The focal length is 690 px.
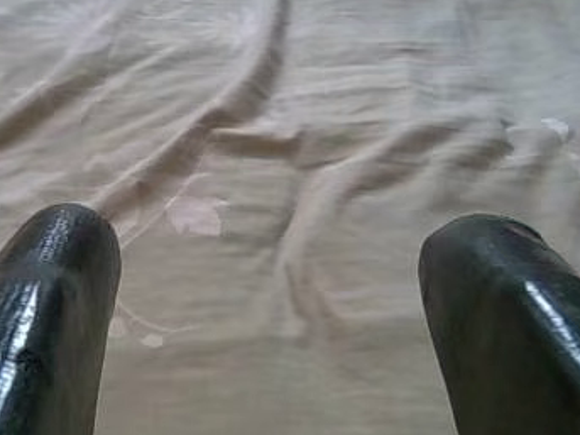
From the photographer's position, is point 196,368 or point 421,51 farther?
point 421,51

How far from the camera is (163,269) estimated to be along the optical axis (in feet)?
1.20

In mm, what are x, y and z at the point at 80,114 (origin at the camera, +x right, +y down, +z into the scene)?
(-145, -71, 453)

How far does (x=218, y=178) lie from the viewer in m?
0.42

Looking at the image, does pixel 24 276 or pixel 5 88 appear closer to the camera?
pixel 24 276

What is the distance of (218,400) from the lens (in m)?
0.31

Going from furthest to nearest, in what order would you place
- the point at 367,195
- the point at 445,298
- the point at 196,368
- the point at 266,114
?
the point at 266,114 → the point at 367,195 → the point at 196,368 → the point at 445,298

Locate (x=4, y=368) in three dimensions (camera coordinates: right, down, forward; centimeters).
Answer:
(-2.6, 1.4, 6.0)

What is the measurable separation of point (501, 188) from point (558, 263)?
1.135 feet

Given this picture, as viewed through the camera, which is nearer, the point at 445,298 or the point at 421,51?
the point at 445,298

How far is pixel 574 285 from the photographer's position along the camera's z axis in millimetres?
80

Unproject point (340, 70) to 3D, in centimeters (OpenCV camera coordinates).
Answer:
(3.5, -10.7, 50.1)

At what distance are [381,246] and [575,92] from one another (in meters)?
0.21

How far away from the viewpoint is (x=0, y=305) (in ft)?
0.22

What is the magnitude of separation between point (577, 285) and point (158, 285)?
0.30 m

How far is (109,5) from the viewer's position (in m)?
0.55

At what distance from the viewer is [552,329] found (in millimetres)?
73

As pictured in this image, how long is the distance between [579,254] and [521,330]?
33.6 centimetres

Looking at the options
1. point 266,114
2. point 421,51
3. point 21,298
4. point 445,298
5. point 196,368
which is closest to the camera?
point 21,298

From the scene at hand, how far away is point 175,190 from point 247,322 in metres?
0.10

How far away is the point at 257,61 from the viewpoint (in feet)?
1.65

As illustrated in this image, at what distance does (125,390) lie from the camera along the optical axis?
31.3 centimetres

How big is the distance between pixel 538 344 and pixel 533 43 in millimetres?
511
